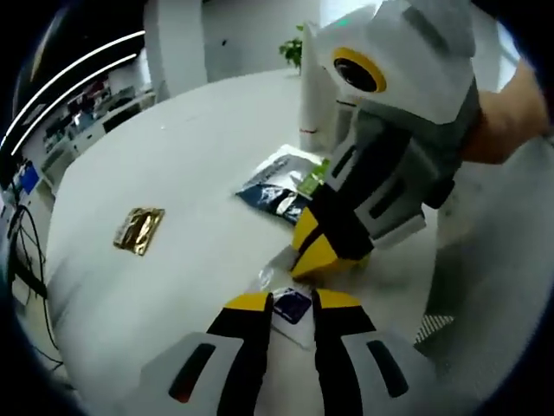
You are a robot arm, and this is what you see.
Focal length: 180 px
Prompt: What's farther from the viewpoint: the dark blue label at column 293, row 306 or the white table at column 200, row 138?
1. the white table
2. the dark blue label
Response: 1.

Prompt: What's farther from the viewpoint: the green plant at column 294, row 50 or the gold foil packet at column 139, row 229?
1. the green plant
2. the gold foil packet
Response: 1.

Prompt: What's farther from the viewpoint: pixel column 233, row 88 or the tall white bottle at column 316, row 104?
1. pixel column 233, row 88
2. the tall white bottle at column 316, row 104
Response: 1.

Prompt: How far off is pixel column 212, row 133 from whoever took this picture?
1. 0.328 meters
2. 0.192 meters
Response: 1.

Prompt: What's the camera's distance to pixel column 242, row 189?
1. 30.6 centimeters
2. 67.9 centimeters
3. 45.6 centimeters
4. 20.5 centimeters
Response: 4.

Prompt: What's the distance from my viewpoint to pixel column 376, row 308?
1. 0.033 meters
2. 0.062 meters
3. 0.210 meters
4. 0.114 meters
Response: 4.

